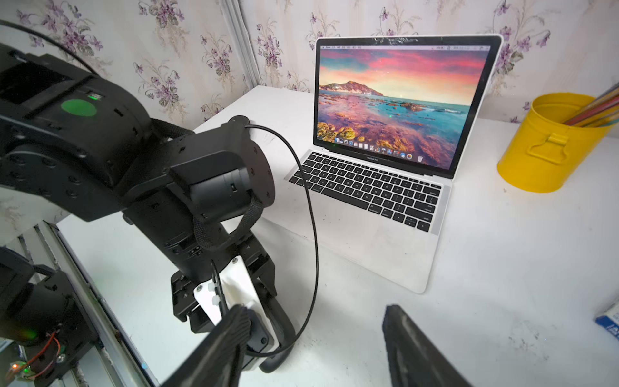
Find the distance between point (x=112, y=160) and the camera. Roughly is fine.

around 14 cm

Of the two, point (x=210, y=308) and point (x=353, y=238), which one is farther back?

point (x=353, y=238)

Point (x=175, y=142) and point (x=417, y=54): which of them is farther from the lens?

point (x=417, y=54)

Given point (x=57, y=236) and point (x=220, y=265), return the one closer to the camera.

point (x=220, y=265)

